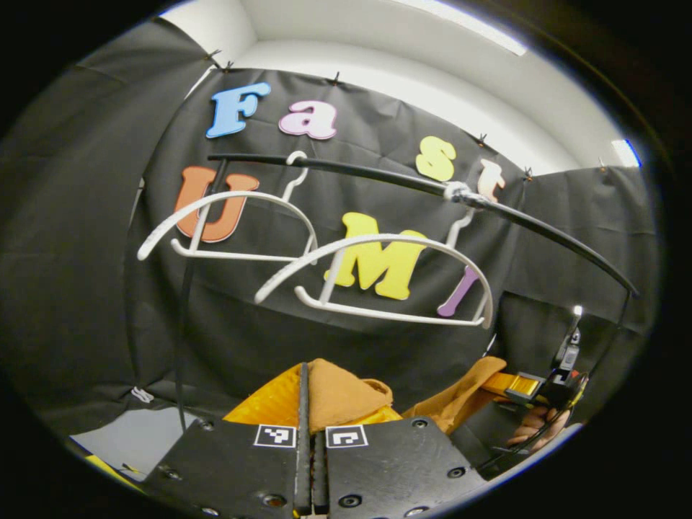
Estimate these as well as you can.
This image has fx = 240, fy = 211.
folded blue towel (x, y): Not in the image
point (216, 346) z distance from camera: 700 mm
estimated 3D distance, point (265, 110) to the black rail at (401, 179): 750 mm
